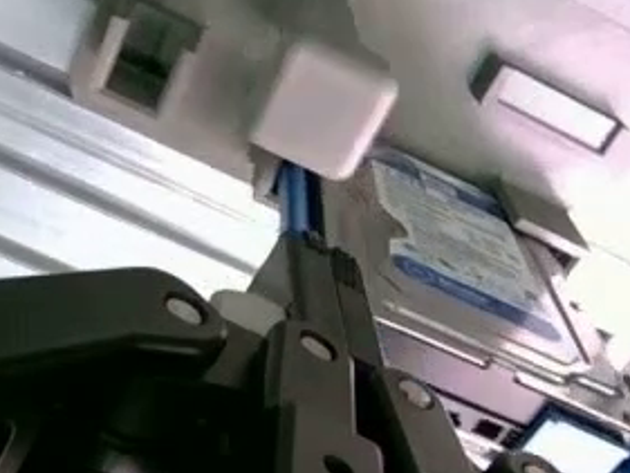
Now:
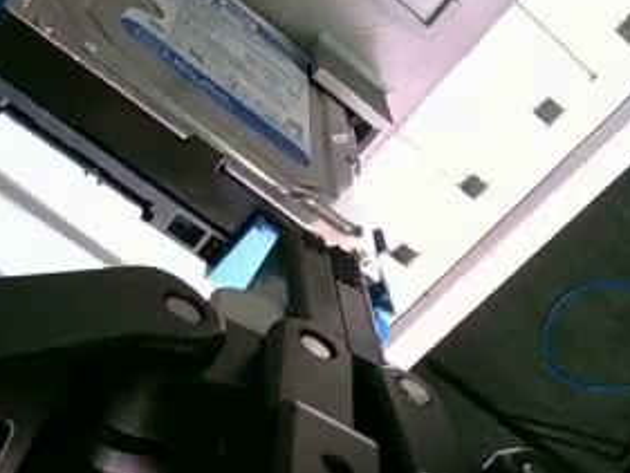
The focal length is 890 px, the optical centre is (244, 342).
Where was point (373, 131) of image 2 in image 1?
[573, 259]
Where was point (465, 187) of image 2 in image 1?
out of view
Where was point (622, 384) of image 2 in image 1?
out of view
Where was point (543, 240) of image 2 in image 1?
out of view
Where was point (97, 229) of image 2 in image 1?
hidden
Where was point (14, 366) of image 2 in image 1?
on the gripper
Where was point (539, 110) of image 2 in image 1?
out of view
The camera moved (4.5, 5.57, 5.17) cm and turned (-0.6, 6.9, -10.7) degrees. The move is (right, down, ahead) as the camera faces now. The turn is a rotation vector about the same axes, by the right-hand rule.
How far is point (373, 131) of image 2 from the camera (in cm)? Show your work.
In image 1: (573, 259)
Lens distortion: small
Corrected for the turn = (573, 259) rotated by (0.6, -6.9, 10.7) degrees = (467, 303)
Parallax in y = 303 - 131 = 172 px
Pixels from centre = 303 - 342 = -39 px
Depth = (focal length * move down - pixels from centre * move ahead) / parallax = (890 * 5.57 - (-39) * 5.17) / 172 = (4957.3 - (-201.63)) / 172 = 5158.93 / 172 = 30.0 cm
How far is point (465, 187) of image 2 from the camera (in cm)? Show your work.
In image 1: out of view, so can't triangulate
Depth: about 35.6 cm
